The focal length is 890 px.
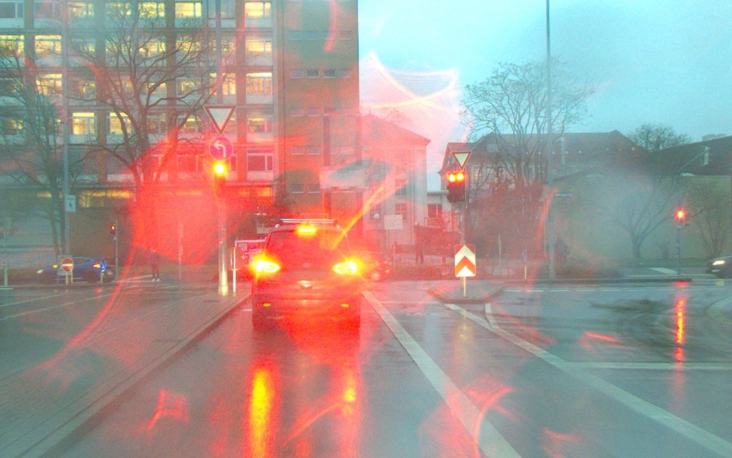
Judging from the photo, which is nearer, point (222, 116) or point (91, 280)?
point (222, 116)

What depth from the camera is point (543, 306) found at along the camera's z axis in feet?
72.0

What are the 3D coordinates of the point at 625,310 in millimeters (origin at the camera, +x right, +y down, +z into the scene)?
(6224, 1859, 21525)

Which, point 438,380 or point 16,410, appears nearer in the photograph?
point 16,410

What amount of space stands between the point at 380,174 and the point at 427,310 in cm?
344

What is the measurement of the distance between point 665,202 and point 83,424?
6304 cm

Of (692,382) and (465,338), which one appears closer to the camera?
(692,382)

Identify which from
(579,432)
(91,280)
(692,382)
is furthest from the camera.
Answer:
(91,280)

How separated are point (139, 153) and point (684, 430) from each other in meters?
17.1

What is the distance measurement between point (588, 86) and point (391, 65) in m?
5.97

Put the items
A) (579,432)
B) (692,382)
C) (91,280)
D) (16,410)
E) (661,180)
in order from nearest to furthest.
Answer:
(16,410) < (692,382) < (579,432) < (91,280) < (661,180)

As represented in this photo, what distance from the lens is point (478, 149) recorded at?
2218 cm

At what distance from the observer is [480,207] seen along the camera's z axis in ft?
73.2

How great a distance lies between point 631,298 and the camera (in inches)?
848

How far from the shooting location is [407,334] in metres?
22.3

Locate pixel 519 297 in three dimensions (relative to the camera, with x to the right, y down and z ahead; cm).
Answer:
(379, 160, 2207)

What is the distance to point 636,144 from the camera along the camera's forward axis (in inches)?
2177

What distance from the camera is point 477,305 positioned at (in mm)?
22193

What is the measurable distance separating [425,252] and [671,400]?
13.7 metres

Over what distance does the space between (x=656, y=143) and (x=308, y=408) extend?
43306 mm

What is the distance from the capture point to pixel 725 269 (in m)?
41.0

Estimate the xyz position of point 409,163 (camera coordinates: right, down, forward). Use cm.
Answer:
(123, -178, 2550)

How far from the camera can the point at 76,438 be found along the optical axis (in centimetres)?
641
